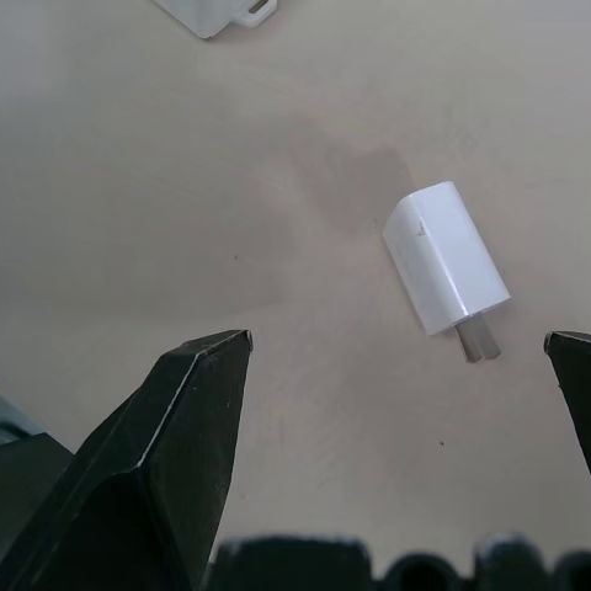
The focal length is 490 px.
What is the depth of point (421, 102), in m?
0.217
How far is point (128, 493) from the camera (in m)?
0.057
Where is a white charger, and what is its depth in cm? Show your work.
Location: (453, 282)
Edge pixels: (408, 195), (490, 359)
Size in pixels = √((490 − 408)² + (359 − 195)²) = 183 px
True size ≈ 6.4 cm
Distance from the camera = focal length × true size ÷ size in pixels = 490 × 6.4 ÷ 183 = 17.1 cm
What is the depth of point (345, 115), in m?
0.209
